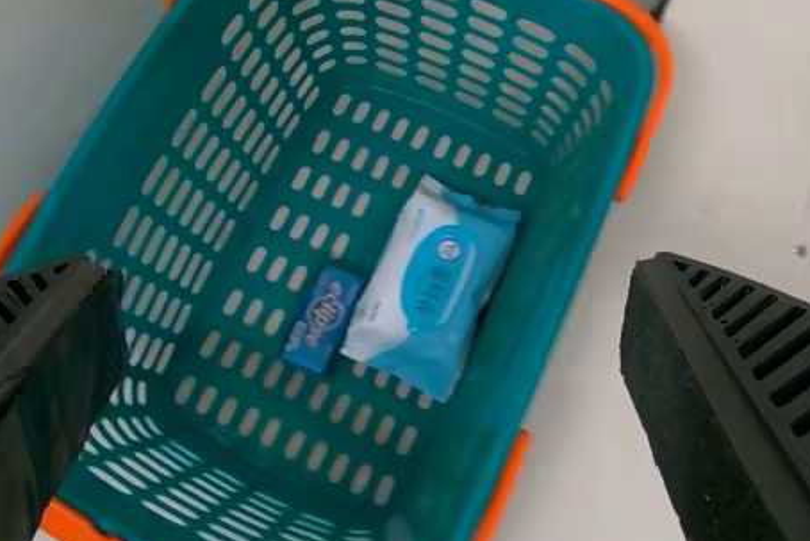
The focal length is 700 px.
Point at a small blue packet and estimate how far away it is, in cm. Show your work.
Location: (323, 313)
Opposite edges: (302, 365), (342, 272)
Size in pixels = sqrt((342 - 302)**2 + (365 - 272)**2) = 101 px
Physical size ~ 7.3 cm
Depth = focal length * physical size / size in pixels = 700 * 7.3 / 101 = 50.6 cm
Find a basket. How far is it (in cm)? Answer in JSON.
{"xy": [352, 45], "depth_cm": 55.0}
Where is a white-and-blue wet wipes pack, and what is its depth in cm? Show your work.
Location: (423, 302)
Opposite edges: (394, 375), (466, 196)
Size in pixels = sqrt((466 - 394)**2 + (375 - 196)**2) = 193 px
Physical size ~ 14.4 cm
Depth = focal length * physical size / size in pixels = 700 * 14.4 / 193 = 52.2 cm
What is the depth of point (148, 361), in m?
0.485
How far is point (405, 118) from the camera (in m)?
0.584
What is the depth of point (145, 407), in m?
0.483
